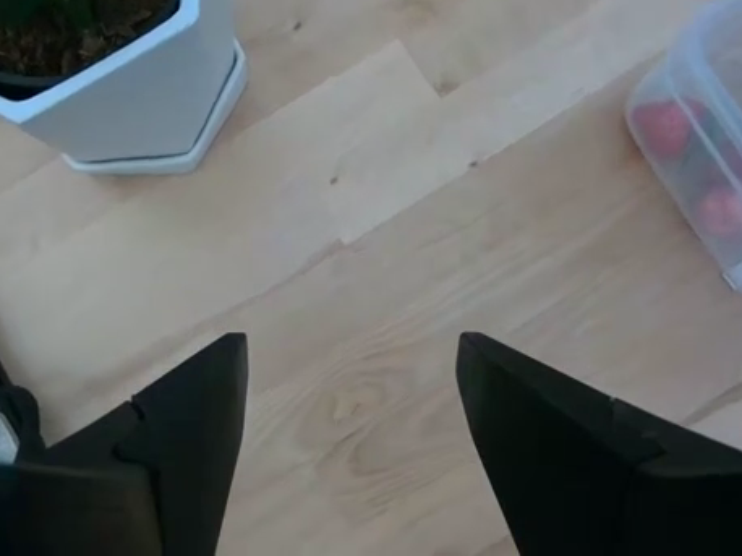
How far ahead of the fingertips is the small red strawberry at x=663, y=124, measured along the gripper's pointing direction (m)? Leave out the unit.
0.190
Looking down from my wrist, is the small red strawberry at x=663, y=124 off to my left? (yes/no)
no
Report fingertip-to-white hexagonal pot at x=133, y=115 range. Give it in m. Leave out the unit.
0.172
